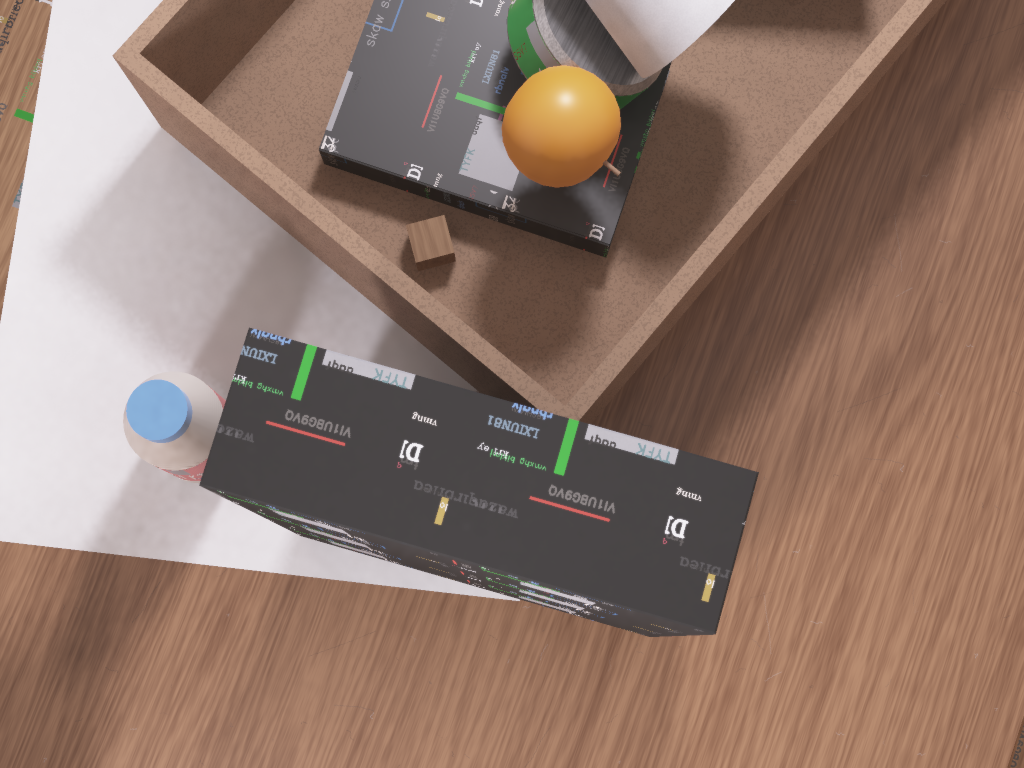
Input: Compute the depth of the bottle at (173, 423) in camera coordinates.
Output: about 82.5 centimeters
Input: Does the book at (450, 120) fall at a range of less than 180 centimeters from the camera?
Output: yes
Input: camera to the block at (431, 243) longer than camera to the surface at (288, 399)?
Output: yes
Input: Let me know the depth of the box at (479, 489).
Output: about 63.3 centimeters
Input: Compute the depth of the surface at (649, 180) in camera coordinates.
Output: about 96.5 centimeters
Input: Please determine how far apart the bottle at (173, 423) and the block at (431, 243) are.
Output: about 19.1 centimeters
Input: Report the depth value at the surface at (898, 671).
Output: about 92.6 centimeters
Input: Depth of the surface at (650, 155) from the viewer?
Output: about 96.7 centimeters
